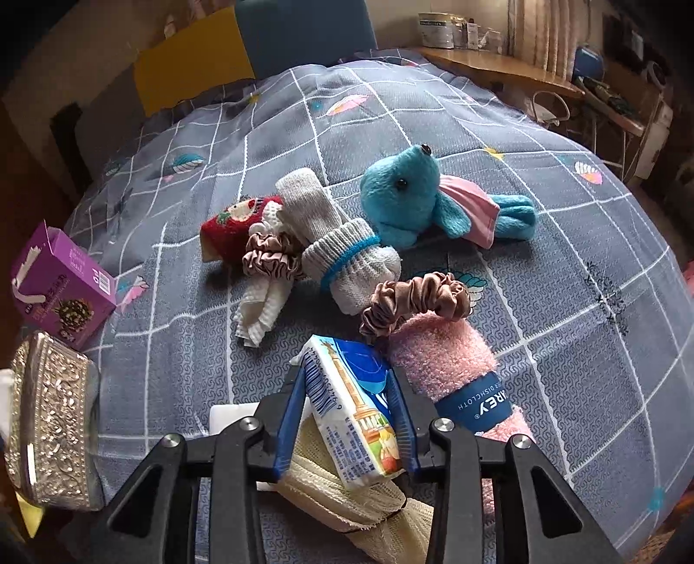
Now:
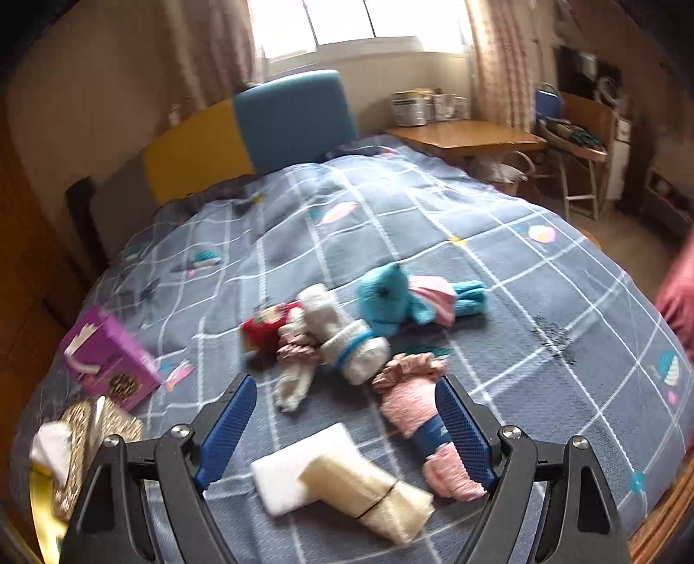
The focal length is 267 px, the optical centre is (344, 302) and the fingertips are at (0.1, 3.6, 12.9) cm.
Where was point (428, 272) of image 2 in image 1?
[457, 178]
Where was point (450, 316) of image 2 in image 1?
[489, 235]
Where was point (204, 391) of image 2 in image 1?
[155, 315]
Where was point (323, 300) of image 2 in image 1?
[309, 187]
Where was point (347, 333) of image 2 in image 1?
[338, 234]
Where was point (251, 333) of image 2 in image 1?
[211, 236]
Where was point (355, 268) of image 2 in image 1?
[361, 163]
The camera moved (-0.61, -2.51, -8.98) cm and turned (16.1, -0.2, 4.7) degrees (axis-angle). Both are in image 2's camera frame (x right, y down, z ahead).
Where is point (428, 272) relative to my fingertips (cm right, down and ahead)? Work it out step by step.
Match in image 1: (457, 178)
Lens distortion: too large to triangulate
Depth ~ 35.4 cm
Right of the camera ~ 11.6 cm
Down from the camera ~ -4.2 cm
From the fingertips = (right, down, depth) - fingertips = (11.6, -4.2, 35.4) - (0.1, 3.6, 12.9) = (11.5, -7.8, 22.5) cm
If I closed now, would that point be between the fingertips? no
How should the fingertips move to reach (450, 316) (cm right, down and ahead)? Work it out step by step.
Match in image 1: (489, 235)
Lens distortion: too large to triangulate
Depth ~ 28.0 cm
Right of the camera ~ 11.8 cm
Down from the camera ~ 1.6 cm
From the fingertips = (right, down, depth) - fingertips = (11.8, 1.6, 28.0) - (0.1, 3.6, 12.9) = (11.7, -2.0, 15.1) cm
If I closed now, would that point be between the fingertips? no
